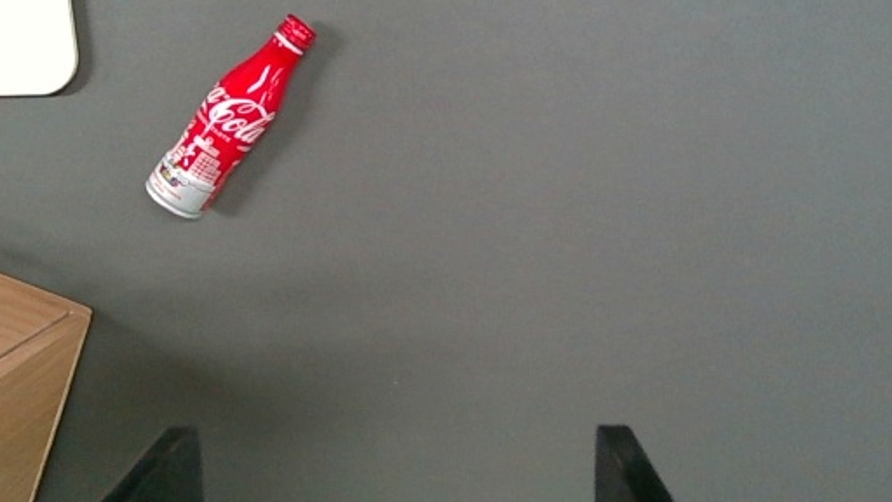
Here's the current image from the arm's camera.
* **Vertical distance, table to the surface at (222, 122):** 55 mm.
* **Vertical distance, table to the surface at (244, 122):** 51 mm.
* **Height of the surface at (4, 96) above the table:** 0 mm.
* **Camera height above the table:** 580 mm.
